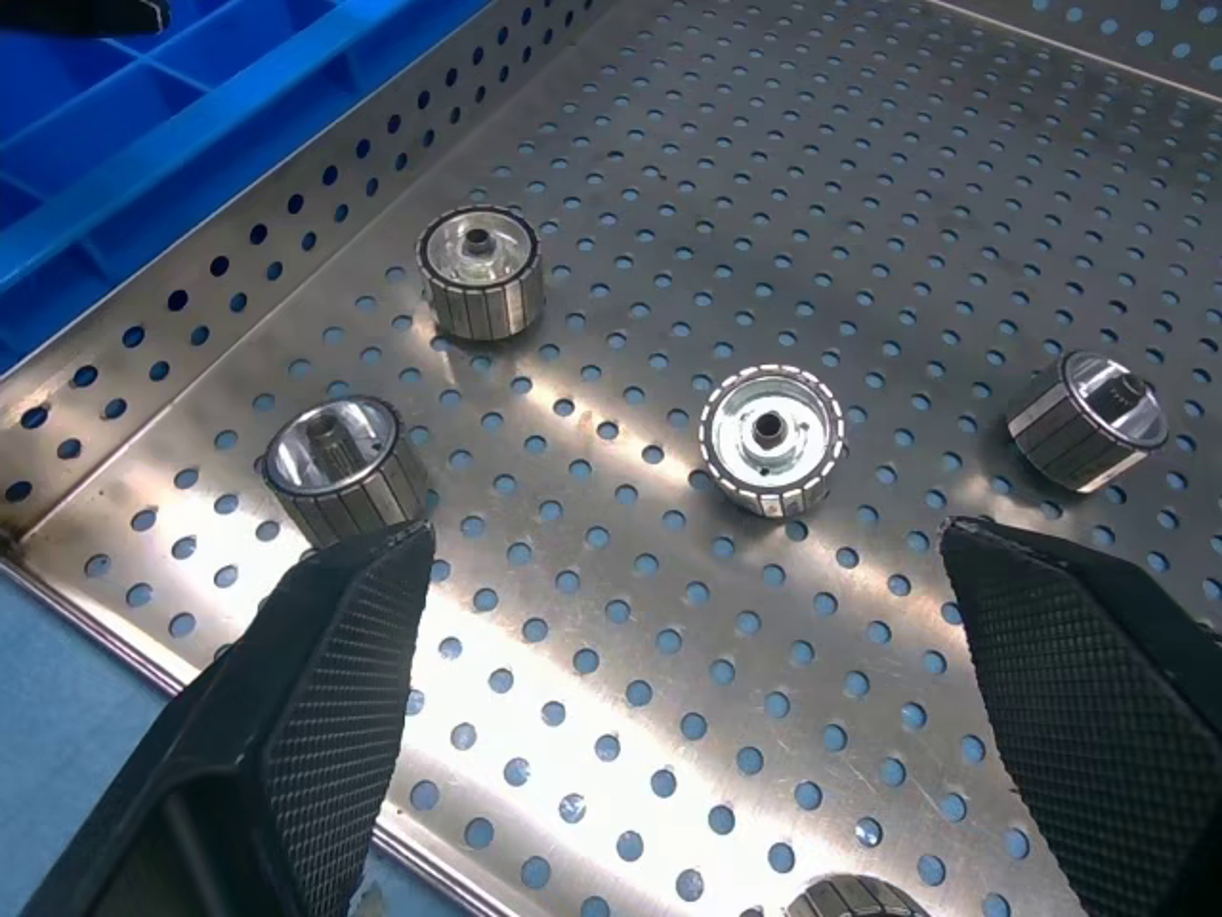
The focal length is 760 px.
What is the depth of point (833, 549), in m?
0.22
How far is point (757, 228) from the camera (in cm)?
28.5
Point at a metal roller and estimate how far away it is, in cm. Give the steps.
Pixel: (340, 467)
Edge pixels: (283, 504), (408, 442)
Size in pixels = √((408 − 283)² + (504 − 442)²) = 140 px
Real size ≈ 3.5 cm
Distance from the camera = focal length × real size ÷ size in pixels = 760 × 3.5 ÷ 140 = 19.0 cm
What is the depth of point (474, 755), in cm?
19.0
